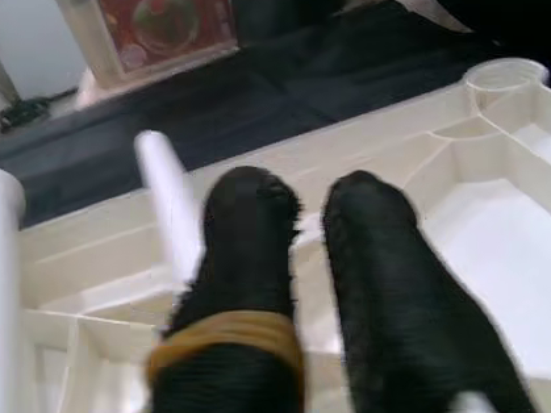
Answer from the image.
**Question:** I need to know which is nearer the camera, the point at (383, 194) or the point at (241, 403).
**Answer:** point at (241, 403)

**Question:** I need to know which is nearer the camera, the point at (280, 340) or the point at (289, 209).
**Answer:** point at (280, 340)

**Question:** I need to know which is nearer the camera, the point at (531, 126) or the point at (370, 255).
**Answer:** point at (370, 255)

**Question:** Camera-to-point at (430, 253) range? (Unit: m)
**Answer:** 0.078

